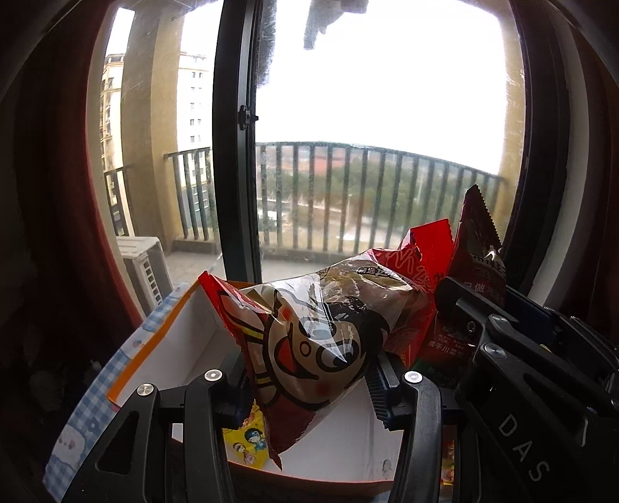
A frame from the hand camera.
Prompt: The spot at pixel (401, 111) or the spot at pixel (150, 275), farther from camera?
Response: The farther one is the spot at pixel (150, 275).

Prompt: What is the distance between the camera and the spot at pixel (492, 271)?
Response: Looks like 10.2 cm.

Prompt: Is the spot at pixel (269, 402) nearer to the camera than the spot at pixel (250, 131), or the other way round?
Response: The spot at pixel (269, 402) is nearer the lens.

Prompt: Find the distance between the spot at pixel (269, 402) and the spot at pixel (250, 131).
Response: approx 56.5 cm

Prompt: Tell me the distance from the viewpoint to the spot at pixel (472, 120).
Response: Around 38.7 cm.

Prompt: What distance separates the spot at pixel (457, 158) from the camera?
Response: Estimated at 44.9 cm.

